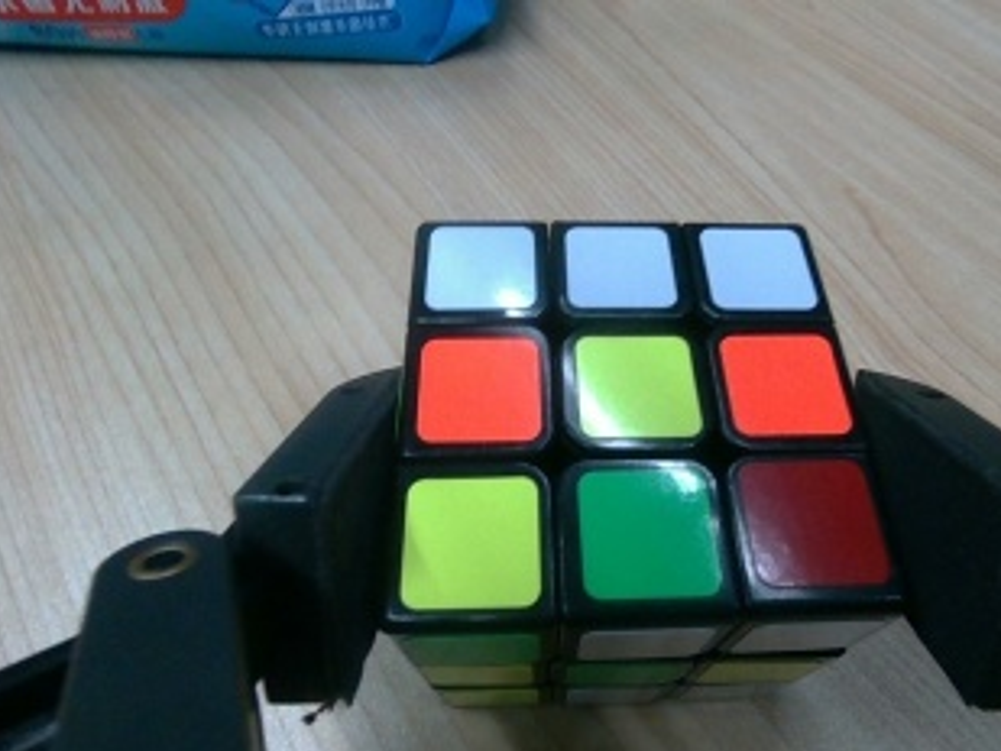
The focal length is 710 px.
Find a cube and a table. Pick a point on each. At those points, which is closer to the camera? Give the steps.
Cube: pixel (636, 438), depth ~ 7.3 cm
Table: pixel (118, 244), depth ~ 16.8 cm
Depths: 7.3 < 16.8
Closer: cube
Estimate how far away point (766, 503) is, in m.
0.07
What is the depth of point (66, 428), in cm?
14.2
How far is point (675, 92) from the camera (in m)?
0.21
